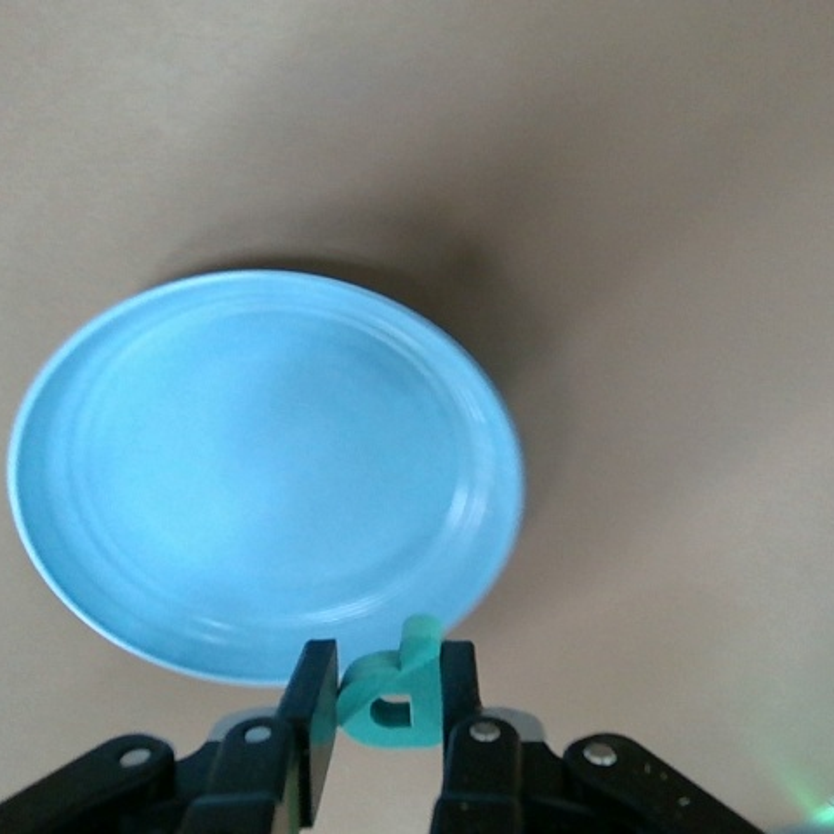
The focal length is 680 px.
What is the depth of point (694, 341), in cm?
28.1
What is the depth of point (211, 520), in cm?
28.8
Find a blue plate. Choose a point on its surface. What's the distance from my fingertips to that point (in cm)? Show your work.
Where the fingertips would meet: pixel (387, 679), depth: about 16.4 cm
Blue plate: pixel (259, 464), depth: about 27.8 cm
Forward = object depth - fingertip depth = 27.8 - 16.4 = 11.4 cm
Right of the fingertips: about -6.0 cm
Down from the fingertips: about -4.6 cm
Total distance = sqrt(forward^2 + right^2 + down^2) = sqrt(11.4^2 + (-6.0)^2 + (-4.6)^2) = 13.7 cm
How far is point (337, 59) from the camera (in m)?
0.217
